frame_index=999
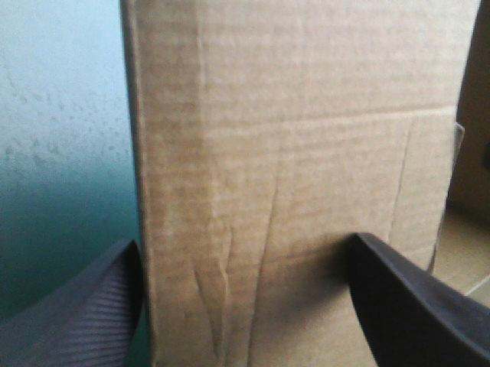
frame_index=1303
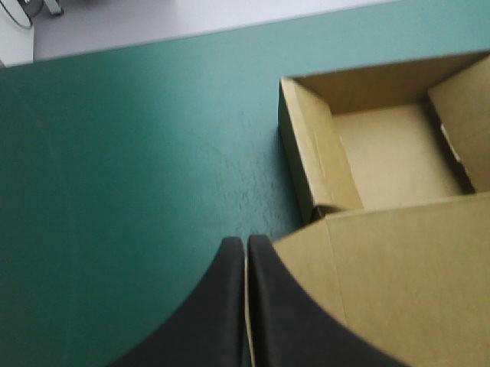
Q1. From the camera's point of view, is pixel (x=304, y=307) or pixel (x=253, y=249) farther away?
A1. pixel (x=253, y=249)

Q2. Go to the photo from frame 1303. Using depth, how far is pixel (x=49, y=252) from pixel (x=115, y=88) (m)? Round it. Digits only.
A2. 0.24

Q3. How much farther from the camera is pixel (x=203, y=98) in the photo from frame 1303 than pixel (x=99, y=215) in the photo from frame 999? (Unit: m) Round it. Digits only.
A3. 0.21

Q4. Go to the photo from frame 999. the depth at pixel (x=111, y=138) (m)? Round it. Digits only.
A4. 0.34

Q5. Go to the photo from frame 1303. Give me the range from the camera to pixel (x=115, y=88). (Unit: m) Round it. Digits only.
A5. 0.54

